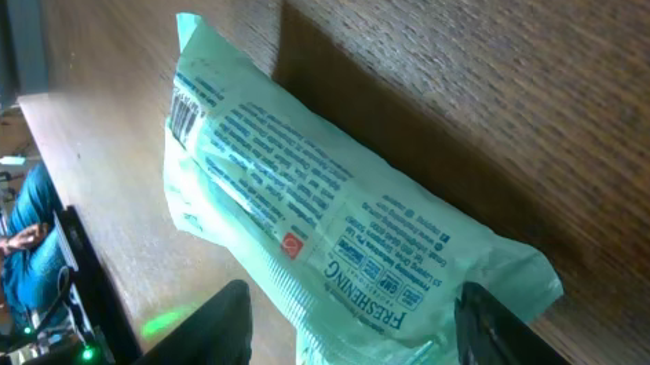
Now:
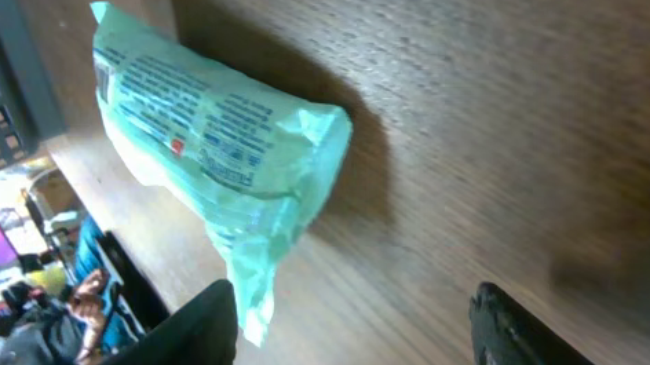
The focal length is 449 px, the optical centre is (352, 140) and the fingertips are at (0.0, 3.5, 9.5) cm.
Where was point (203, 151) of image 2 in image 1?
[334, 264]
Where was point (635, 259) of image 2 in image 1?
out of view
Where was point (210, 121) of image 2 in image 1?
[350, 227]
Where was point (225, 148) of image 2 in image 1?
[370, 270]
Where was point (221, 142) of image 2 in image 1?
[365, 260]
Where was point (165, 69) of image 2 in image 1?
[283, 132]
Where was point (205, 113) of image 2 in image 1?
[345, 213]
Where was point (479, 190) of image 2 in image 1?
out of view
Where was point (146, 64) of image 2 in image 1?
[255, 116]
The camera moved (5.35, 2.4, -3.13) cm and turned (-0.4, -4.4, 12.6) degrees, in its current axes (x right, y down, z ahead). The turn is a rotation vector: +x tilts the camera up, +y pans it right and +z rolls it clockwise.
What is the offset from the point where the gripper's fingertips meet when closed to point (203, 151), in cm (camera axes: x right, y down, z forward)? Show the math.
Match in image 1: (334, 264)
Lens distortion: small
With the camera's turn undone = (334, 264) rotated by (0.4, 4.4, -12.6) degrees = (395, 258)
Shift in x = 395 − 203 = 192 px
Pixels from centre = 395 − 352 = 43 px
Depth = (focal length × move right − pixels from centre × move ahead) / shift = (449 × 5.35 − 43 × (-3.13)) / 192 = (2402.15 − (-134.59)) / 192 = 2536.74 / 192 = 13.2 cm
Right of the camera = (x − centre x) × depth / focal length = (203 − 352) × 13.2 / 449 = -4.4 cm
Down from the camera = (y − centre y) × depth / focal length = (151 − 140) × 13.2 / 449 = 0.3 cm
From the fingertips = (right, down, depth) − fingertips = (-4.4, 0.3, 13.2) − (0.0, 3.5, 9.5) = (-4.4, -3.2, 3.7) cm
Would closing now pinch that exact spot? no
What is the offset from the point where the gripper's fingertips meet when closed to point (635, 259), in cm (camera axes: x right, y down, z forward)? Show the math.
Match in image 1: out of view, so can't triangulate
Depth by eye ≈ 7.7 cm
Right of the camera = (x − centre x) × depth / focal length = (635 − 352) × 7.7 / 449 = 4.9 cm
Down from the camera = (y − centre y) × depth / focal length = (259 − 140) × 7.7 / 449 = 2.0 cm
From the fingertips = (right, down, depth) − fingertips = (4.9, 2.0, 7.7) − (0.0, 3.5, 9.5) = (4.9, -1.5, -1.8) cm
Would closing now pinch that exact spot? no
